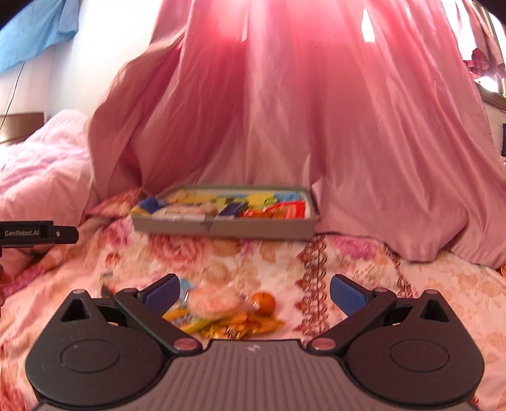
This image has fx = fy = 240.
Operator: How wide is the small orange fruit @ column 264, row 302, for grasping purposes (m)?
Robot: about 0.031 meters
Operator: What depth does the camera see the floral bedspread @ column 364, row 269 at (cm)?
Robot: about 34.6 centimeters
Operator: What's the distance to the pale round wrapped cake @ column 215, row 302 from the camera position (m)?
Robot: about 0.289 meters
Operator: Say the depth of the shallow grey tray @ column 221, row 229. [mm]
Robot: about 383 millimeters
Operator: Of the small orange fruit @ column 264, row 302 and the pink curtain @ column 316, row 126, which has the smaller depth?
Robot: the small orange fruit
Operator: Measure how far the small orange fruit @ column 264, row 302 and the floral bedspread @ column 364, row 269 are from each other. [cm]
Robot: about 17.1 centimeters
